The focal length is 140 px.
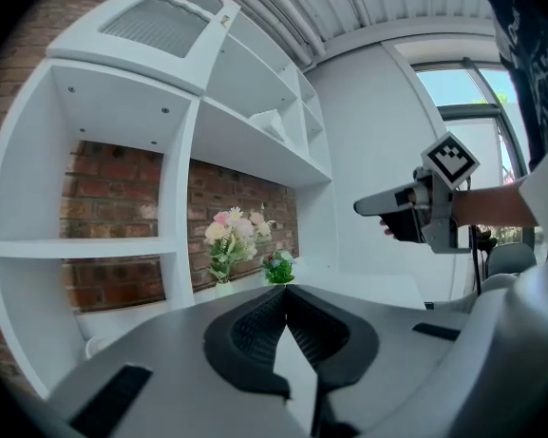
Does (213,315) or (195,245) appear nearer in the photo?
(213,315)

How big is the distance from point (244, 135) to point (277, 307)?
36.8 centimetres

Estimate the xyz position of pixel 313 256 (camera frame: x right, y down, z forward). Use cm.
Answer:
(22.8, 21.5, 79.3)

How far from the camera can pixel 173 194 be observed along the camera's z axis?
188mm

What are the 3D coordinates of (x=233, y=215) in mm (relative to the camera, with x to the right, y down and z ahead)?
(-85, -8, 295)

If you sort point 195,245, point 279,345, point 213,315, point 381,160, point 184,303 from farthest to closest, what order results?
1. point 381,160
2. point 195,245
3. point 279,345
4. point 184,303
5. point 213,315

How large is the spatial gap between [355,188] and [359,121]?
1.319 ft

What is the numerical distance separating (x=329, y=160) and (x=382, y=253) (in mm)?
559

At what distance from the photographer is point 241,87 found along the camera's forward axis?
445 mm

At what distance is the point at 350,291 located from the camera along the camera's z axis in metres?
0.48

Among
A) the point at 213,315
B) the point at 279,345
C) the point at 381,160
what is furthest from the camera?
the point at 381,160

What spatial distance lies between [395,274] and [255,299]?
0.77 metres

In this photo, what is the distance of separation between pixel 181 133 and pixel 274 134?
23.7cm

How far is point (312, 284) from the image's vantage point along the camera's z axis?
0.58 m

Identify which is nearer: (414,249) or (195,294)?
(195,294)

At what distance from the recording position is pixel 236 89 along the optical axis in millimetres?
452

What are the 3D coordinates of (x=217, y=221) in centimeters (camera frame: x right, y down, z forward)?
(-12.3, 0.6, 30.0)

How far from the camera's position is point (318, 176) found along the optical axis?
2.146ft

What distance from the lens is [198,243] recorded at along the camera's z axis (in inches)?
19.15

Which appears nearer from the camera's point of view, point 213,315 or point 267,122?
point 213,315

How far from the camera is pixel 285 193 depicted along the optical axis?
926mm

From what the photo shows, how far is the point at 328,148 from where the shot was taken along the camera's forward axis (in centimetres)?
73.1

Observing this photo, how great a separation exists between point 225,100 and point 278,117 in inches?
14.41
